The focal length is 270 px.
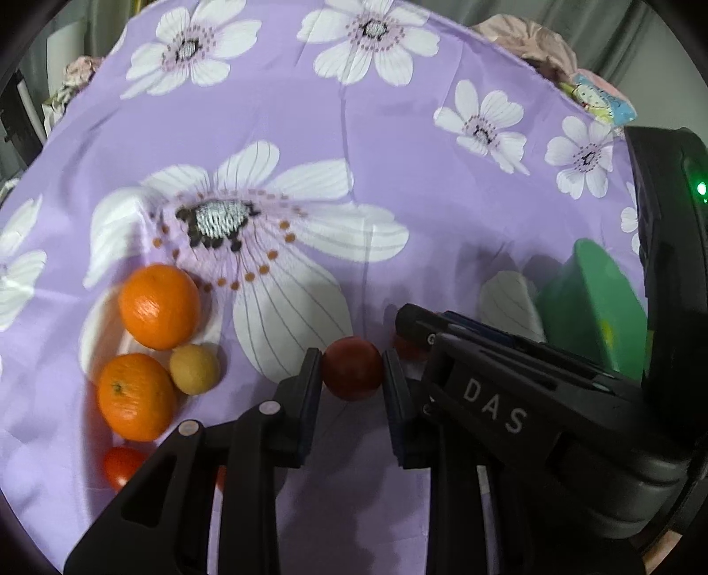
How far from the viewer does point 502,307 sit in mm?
177

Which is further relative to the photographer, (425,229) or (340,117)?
(340,117)

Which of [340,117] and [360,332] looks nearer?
[360,332]

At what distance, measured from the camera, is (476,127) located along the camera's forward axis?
43.6 centimetres

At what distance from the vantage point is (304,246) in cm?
15.8

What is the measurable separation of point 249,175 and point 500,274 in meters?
0.21

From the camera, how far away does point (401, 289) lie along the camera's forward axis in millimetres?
175

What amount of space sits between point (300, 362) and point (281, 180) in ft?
0.48

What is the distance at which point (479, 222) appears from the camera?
0.784ft

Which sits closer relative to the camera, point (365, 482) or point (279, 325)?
point (365, 482)

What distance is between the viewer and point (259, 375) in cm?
13.3

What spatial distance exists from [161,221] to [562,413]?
0.626 ft

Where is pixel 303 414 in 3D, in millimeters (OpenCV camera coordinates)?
(-16, 38, 75)

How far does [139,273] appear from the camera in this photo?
0.338 ft

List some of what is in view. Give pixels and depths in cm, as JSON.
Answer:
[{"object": "small red tomato", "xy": [352, 373], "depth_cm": 10.6}, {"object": "purple flowered cloth", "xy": [398, 154], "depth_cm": 28.1}, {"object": "small yellowish fruit", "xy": [195, 369], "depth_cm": 10.7}]

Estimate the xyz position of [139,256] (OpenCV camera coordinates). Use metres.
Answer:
(-0.127, -0.019, 0.122)

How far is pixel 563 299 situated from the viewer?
0.16 metres

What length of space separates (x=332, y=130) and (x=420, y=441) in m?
0.31
